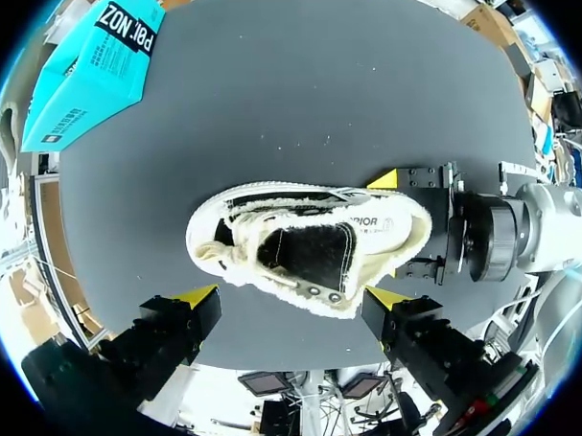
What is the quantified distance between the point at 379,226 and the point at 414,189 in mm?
75

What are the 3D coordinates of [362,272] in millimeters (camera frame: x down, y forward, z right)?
(52, 179, 68)

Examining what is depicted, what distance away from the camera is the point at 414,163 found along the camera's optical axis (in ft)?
0.692

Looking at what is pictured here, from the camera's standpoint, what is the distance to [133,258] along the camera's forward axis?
25.3cm

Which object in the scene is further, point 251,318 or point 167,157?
point 251,318

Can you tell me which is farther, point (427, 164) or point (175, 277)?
point (175, 277)

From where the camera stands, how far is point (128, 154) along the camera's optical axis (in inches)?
8.76

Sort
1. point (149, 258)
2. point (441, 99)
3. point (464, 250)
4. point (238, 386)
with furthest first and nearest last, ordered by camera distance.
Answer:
point (238, 386), point (149, 258), point (441, 99), point (464, 250)

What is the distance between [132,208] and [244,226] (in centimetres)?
21.4

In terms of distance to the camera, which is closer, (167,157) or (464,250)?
(464,250)

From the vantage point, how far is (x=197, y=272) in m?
0.249

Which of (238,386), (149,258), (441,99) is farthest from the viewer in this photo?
(238,386)

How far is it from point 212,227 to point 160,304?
0.134 meters

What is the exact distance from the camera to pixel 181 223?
23.7 cm

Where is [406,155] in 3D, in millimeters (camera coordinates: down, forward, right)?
(-76, 210, 140)

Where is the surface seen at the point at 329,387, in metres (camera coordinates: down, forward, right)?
(1.037, 0.897, 0.231)

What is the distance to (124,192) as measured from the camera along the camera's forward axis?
0.233 meters

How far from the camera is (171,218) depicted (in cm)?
23.7

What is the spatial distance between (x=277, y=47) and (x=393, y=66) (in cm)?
15.5

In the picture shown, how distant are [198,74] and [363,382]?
1344 millimetres

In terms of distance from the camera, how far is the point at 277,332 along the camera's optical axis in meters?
0.262

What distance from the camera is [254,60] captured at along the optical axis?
0.642 ft

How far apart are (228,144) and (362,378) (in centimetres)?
120.0
